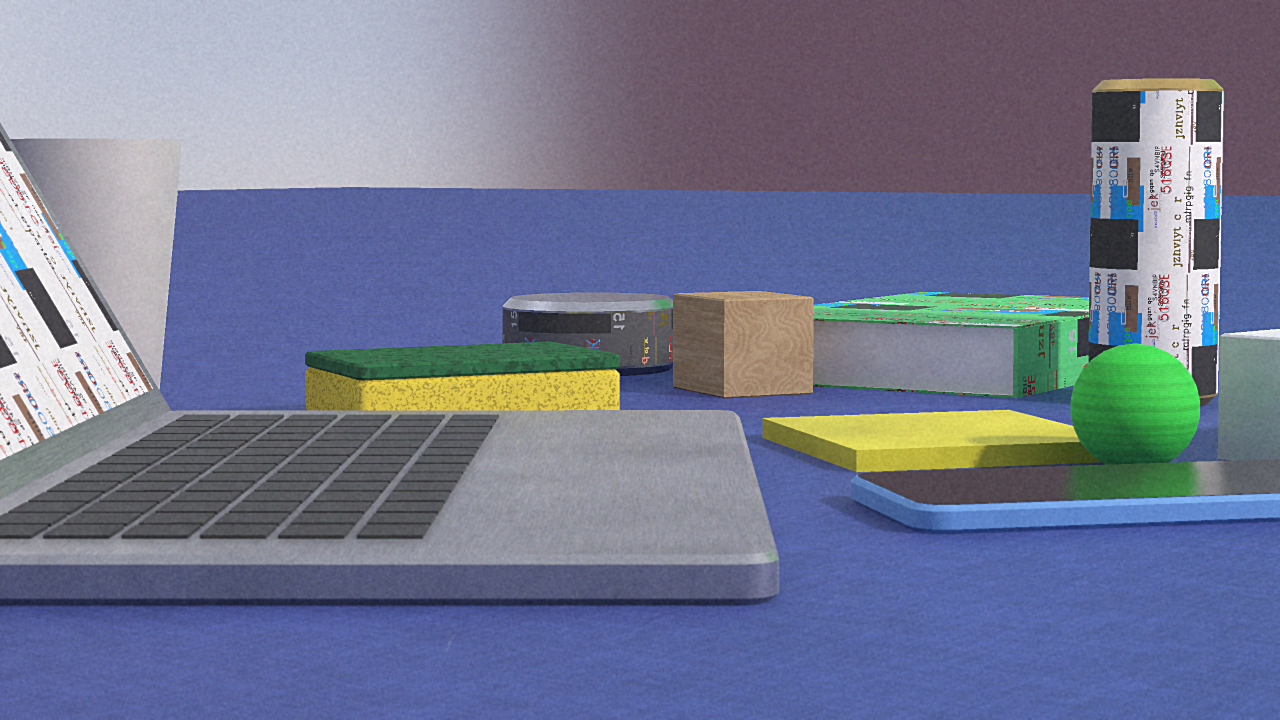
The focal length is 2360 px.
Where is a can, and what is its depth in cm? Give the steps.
Location: (1157, 220)
Edges: (1090, 240), (1220, 242)
Apparent size = √((1220 - 1090)² + (242 - 240)²) = 130 px
True size ≈ 5.2 cm
Depth = focal length × true size / apparent size = 2360 × 5.2 / 130 = 94.4 cm
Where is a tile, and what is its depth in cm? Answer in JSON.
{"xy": [930, 440], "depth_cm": 80.1}
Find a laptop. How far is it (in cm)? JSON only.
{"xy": [335, 481], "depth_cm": 66.6}
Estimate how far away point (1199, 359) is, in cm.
96.5
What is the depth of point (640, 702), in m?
0.453
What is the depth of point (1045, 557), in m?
0.613
